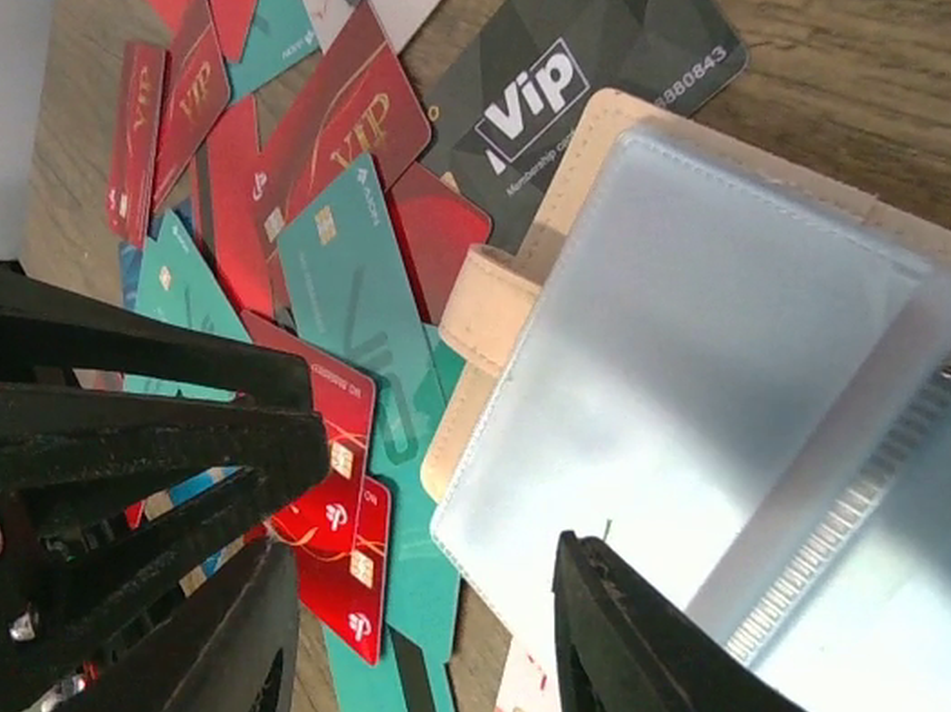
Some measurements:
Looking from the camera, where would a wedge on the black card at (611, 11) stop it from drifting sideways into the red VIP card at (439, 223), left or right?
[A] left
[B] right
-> [A] left
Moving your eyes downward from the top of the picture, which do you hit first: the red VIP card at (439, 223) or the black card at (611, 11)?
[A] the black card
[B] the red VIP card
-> [A] the black card
